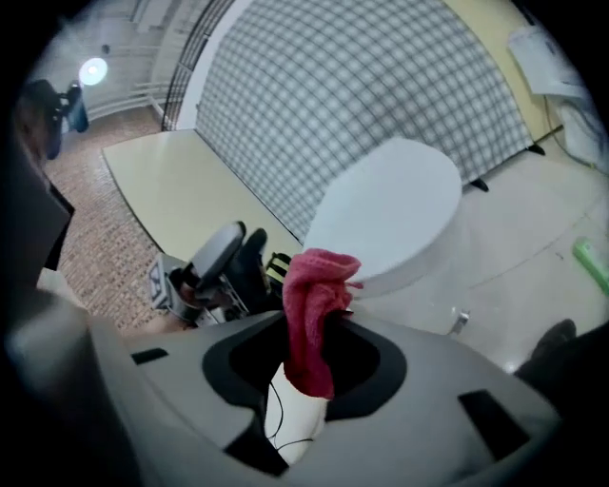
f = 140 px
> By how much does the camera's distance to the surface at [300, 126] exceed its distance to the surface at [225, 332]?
62.0 cm
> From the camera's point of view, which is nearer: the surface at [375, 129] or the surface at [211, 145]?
The surface at [375, 129]
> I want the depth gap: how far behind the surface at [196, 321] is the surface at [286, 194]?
89.7 cm
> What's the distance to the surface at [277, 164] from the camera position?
90.6 cm
